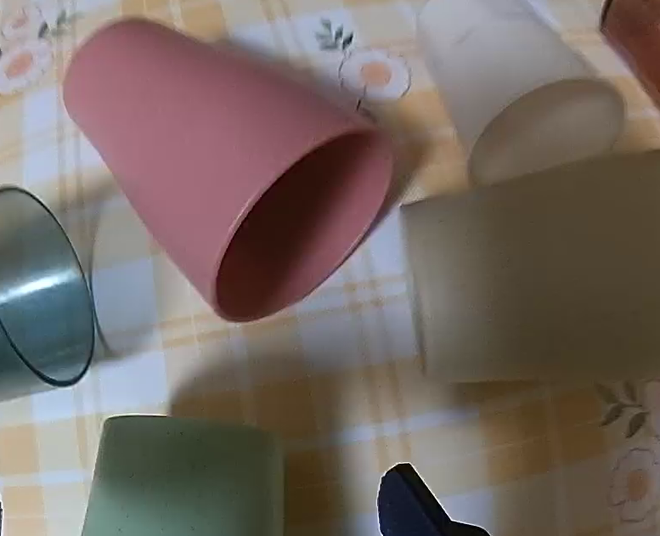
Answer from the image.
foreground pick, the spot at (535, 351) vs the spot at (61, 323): The spot at (535, 351).
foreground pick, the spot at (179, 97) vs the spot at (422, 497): The spot at (422, 497).
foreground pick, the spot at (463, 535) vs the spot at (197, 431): The spot at (463, 535).
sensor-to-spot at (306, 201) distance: 0.18 metres.
